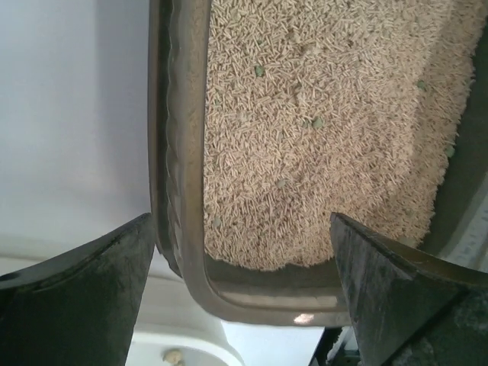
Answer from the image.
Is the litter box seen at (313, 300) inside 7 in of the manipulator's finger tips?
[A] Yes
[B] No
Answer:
A
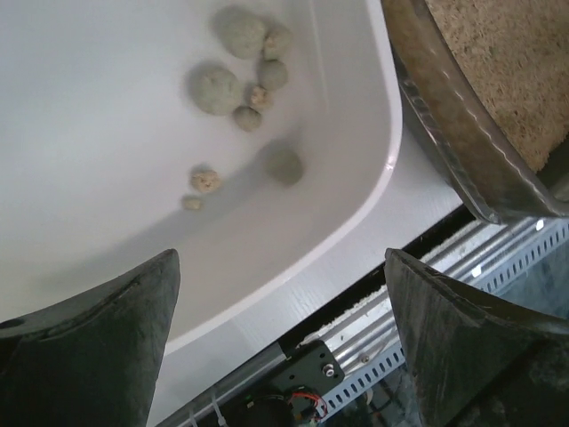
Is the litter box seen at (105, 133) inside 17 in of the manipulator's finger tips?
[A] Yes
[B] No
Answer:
A
